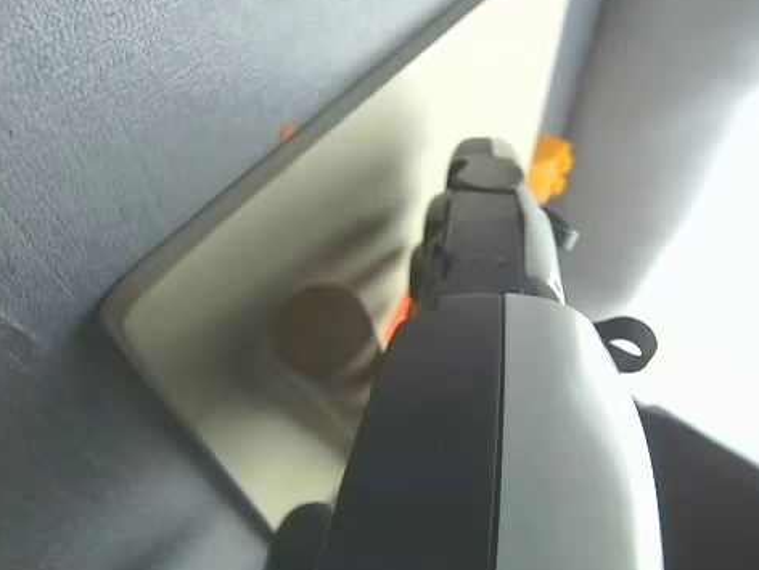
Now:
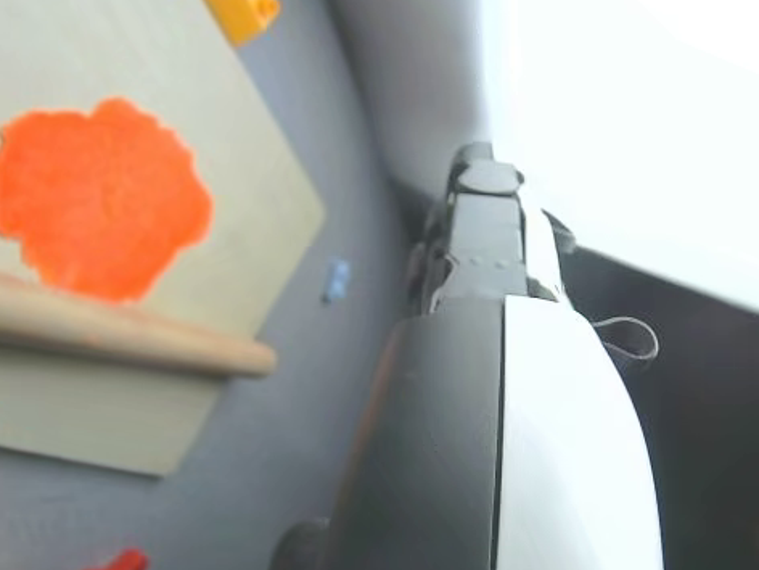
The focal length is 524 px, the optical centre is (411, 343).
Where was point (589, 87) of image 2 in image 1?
[749, 296]
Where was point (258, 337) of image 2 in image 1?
hidden
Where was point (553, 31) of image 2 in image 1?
[742, 252]
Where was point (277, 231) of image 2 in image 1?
hidden
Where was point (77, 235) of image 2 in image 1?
hidden
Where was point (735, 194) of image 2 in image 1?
out of view
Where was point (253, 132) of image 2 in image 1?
hidden
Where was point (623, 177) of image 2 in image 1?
[741, 367]
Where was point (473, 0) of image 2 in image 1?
[689, 216]
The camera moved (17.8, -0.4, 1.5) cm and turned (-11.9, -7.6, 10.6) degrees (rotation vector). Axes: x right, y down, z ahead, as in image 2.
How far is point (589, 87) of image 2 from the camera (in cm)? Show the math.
Same point in image 1: (749, 296)
Lens distortion: small
With the camera's turn undone = (749, 296) rotated by (11.9, 7.6, -10.6) degrees = (853, 91)
Parallax in x = 853 - 589 = 264 px
Pixels from centre = 853 - 411 = 442 px
Depth = (focal length · move right - pixels from centre · move ahead) / parallax = (524 · 17.8 - 442 · 1.5) / 264 = (9327.2 - 663) / 264 = 8664.2 / 264 = 32.8 cm
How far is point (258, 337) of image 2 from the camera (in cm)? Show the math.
Same point in image 1: hidden, so can't triangulate
Depth by eye ≈ 39.2 cm
